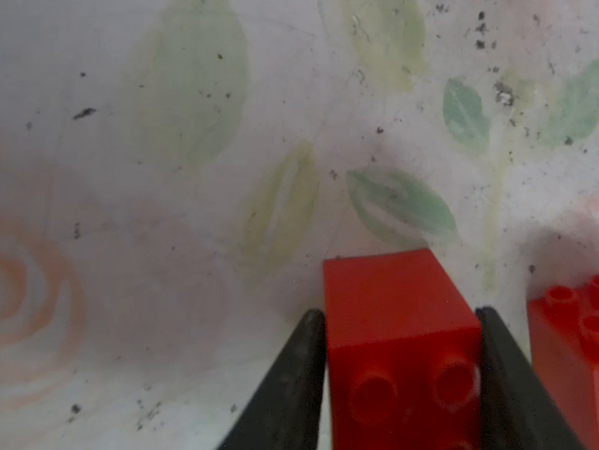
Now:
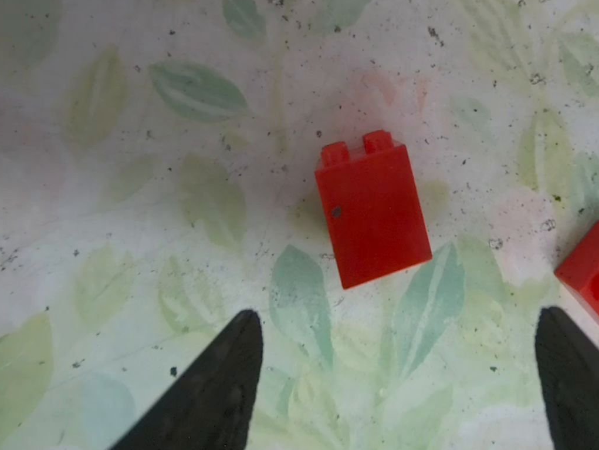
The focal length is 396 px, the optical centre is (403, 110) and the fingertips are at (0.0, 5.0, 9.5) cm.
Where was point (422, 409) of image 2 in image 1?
out of view
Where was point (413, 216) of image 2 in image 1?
out of view
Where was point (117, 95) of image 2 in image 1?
[305, 207]
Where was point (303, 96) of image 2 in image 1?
[520, 221]
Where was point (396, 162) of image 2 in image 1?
out of view
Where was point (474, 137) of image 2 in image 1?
out of view
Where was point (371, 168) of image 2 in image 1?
out of view
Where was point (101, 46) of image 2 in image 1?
[291, 141]
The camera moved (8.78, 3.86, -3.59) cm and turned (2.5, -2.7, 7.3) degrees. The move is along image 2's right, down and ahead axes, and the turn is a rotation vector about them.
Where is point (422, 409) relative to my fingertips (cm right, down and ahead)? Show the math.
Match in image 1: out of view, so can't triangulate
Estimated depth ≈ 16.6 cm
Right of the camera ≈ 0.8 cm
Down from the camera ≈ 11.8 cm
From the fingertips = (right, down, depth) - fingertips = (0.8, 11.8, 16.6) - (0.0, 5.0, 9.5) = (0.8, 6.8, 7.1) cm
Is that point where the fingertips would close? no
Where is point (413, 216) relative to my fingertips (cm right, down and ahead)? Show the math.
Match in image 1: out of view, so can't triangulate
Estimated depth ≈ 13.4 cm
Right of the camera ≈ 0.3 cm
Down from the camera ≈ 3.4 cm
From the fingertips = (right, down, depth) - fingertips = (0.3, 3.4, 13.4) - (0.0, 5.0, 9.5) = (0.3, -1.6, 3.9) cm
Is that point where the fingertips would close? no
